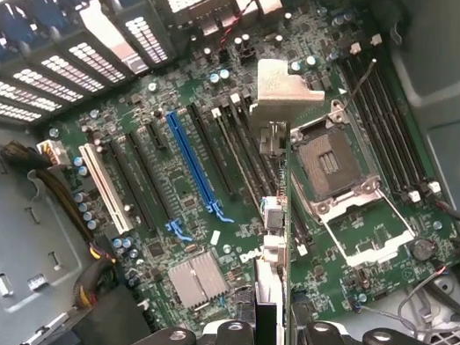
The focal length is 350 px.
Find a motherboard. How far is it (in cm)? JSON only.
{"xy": [169, 143], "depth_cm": 32.0}
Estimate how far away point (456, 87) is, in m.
0.260
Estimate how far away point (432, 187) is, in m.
0.315
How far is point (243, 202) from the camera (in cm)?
32.7
